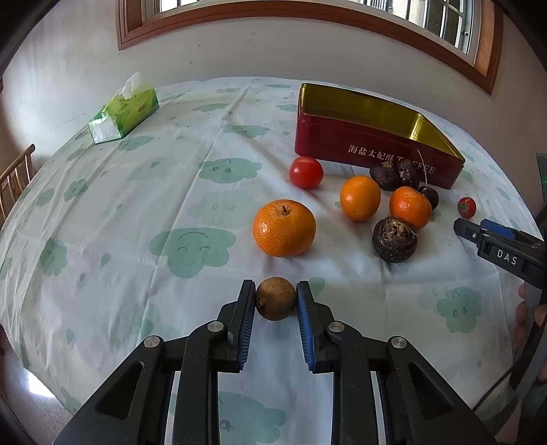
If this were one lens of a stereo pair, which would show the larger disparity between left and right images: the red tomato at column 305, row 172 or the small brown longan at column 275, row 299?
the small brown longan
After a vertical flip of this frame, where would the green tissue pack at column 123, row 110 appear: left or right?
left
Passing an item from the spot of the green tissue pack at column 123, row 110 to the spot of the small brown longan at column 275, row 299, which image direction does it move: left or right?
right
If y increases upward from the bottom of the image, is the y of the green tissue pack at column 123, row 110 minus the y of the small brown longan at column 275, row 299 negative or positive?
positive
Does the small brown longan at column 275, row 299 fall short of being as close to the camera as the red tomato at column 305, row 172?
no
